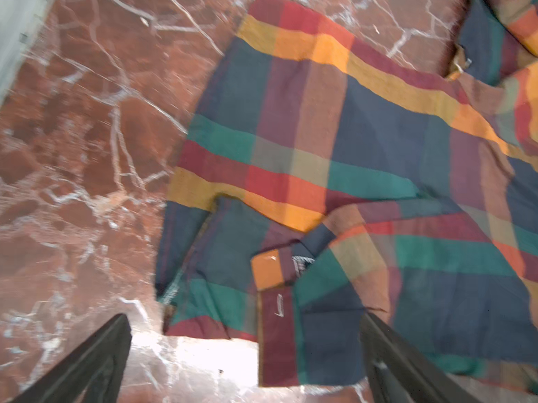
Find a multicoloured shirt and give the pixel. column 381, row 139
